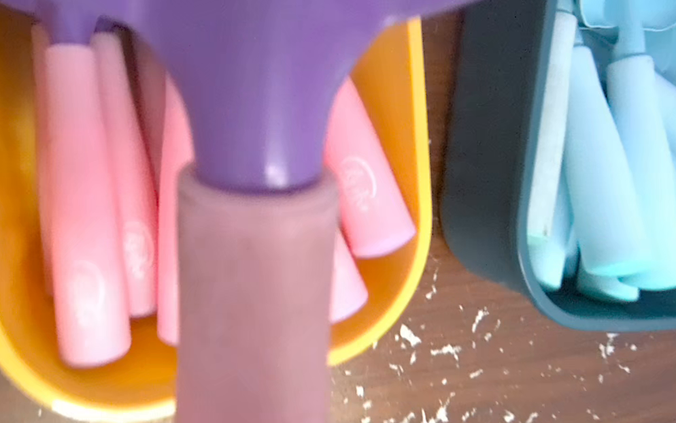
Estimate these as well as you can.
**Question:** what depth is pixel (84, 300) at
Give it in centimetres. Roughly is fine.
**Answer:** ~14 cm.

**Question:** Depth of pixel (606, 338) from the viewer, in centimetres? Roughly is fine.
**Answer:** ~37 cm.

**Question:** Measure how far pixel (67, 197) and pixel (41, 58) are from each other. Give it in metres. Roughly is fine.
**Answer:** ~0.05 m.

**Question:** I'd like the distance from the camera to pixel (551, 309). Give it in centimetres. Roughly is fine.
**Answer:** ~24 cm.

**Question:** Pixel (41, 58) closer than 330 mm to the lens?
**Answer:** Yes.

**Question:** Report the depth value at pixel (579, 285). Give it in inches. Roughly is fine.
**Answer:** ~11 in.

